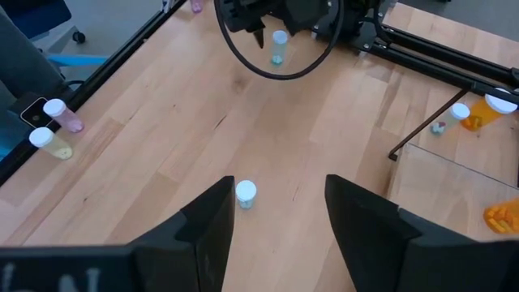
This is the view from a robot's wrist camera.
**Question:** Tallying items from right to left across the image, does the smaller bottle at (458, 113) get tallied before the small bottle at (57, 109)?
**Answer:** Yes

**Question:** Where should a robot be, right or left of the small bottle at (57, 109), to pull it away from the side edge of the picture it's nearest?
**Answer:** Right

**Question:** If the wrist turned the camera toward the smaller bottle at (458, 113), would it be turning left or right?
**Answer:** Right

